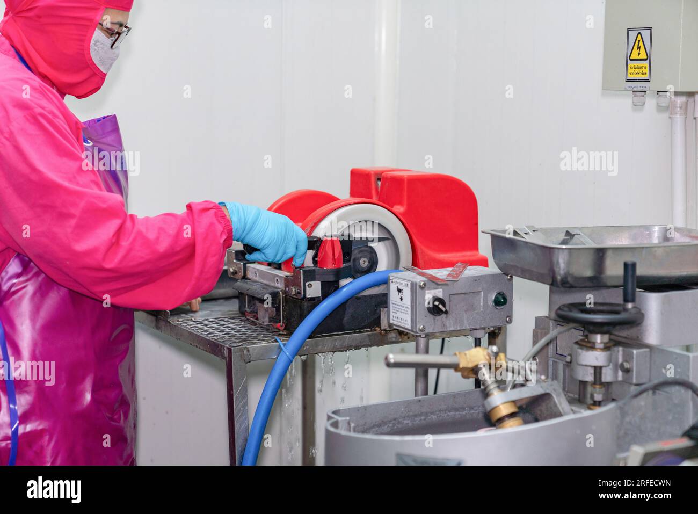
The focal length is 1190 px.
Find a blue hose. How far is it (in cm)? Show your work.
Pixel: (293, 350)
Opposite edges: (242, 464), (379, 271)
Apparent size = sqrt((379 - 242)^2 + (464 - 271)^2) = 237 px
Actual size ≈ 37.9 cm
Depth = focal length * actual size / apparent size = 1190 * 37.9 / 237 = 190.3 cm
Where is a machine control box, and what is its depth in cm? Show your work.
Pixel: (449, 299)
Opposite edges: (388, 302), (512, 297)
Apparent size = sqrt((512 - 388)^2 + (302 - 297)^2) = 124 px
Actual size ≈ 18.4 cm
Depth = focal length * actual size / apparent size = 1190 * 18.4 / 124 = 176.6 cm
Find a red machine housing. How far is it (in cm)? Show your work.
Pixel: (411, 203)
Opposite edges: (281, 197), (476, 224)
Apparent size = sqrt((476 - 281)^2 + (224 - 197)^2) = 197 px
Actual size ≈ 34.5 cm
Depth = focal length * actual size / apparent size = 1190 * 34.5 / 197 = 208.4 cm
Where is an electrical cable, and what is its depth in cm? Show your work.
Pixel: (542, 346)
Opposite edges: (506, 390), (576, 323)
Apparent size = sqrt((576 - 506)^2 + (390 - 323)^2) = 97 px
Actual size ≈ 13.5 cm
Depth = focal length * actual size / apparent size = 1190 * 13.5 / 97 = 165.6 cm
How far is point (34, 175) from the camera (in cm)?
166.2
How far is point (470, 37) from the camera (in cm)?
263.7
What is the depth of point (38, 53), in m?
1.81
